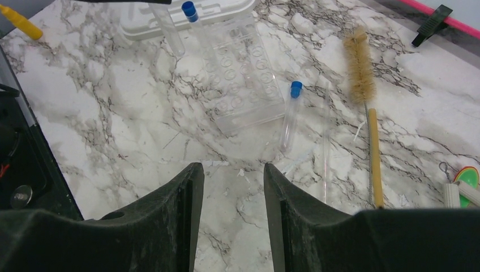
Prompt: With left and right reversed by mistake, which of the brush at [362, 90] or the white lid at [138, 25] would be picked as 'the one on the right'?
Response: the white lid

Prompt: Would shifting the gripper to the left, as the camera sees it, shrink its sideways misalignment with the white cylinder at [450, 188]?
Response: no

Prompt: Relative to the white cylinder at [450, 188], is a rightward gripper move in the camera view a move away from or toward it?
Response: toward

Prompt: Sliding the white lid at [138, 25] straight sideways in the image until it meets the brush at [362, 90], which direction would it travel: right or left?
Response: right

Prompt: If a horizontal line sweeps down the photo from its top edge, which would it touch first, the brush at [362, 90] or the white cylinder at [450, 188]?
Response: the brush

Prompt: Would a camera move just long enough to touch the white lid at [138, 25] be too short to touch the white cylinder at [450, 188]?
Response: no

